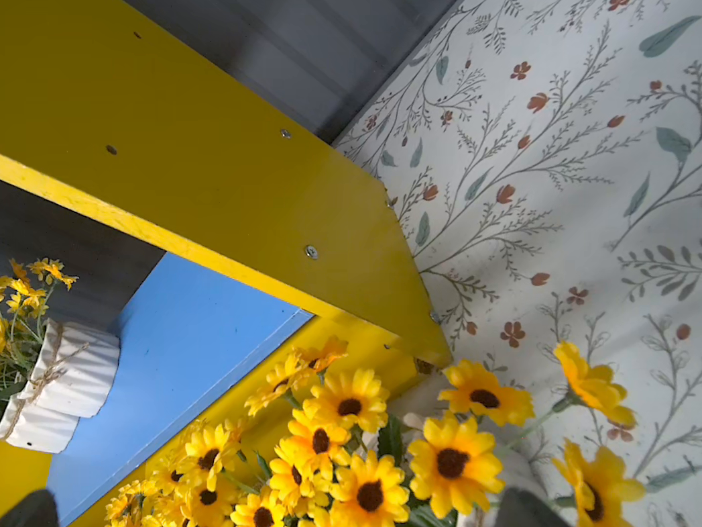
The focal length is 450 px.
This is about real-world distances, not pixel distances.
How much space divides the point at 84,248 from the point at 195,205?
1.762ft

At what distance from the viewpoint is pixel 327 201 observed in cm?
35.9

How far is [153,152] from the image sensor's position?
23.4cm

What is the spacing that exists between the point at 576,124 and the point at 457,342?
0.555 ft

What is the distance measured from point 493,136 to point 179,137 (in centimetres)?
26.3

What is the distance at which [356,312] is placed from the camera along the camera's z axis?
11.49 inches

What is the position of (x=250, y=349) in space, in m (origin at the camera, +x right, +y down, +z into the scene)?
(-0.070, 0.054, 0.298)

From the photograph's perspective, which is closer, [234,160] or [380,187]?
[234,160]

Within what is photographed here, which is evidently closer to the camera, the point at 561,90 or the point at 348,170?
the point at 561,90

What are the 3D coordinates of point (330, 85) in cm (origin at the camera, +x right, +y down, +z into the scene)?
(-3.0, -20.7, 56.3)

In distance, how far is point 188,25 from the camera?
47.9 cm

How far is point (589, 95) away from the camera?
352mm

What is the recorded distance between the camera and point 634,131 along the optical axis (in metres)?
0.321

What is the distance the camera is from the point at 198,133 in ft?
0.907

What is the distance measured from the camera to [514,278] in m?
0.344

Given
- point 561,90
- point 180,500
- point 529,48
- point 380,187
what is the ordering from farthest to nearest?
point 380,187 → point 529,48 → point 561,90 → point 180,500

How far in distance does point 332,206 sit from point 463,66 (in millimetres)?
206

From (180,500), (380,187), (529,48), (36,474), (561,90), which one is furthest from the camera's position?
(36,474)

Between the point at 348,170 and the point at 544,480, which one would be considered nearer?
the point at 544,480

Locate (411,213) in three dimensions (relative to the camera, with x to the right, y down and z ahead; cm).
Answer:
(5.3, -4.4, 44.0)

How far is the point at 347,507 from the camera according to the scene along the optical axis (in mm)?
212

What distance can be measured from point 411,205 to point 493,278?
117mm

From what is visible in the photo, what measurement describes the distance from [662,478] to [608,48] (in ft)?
0.873
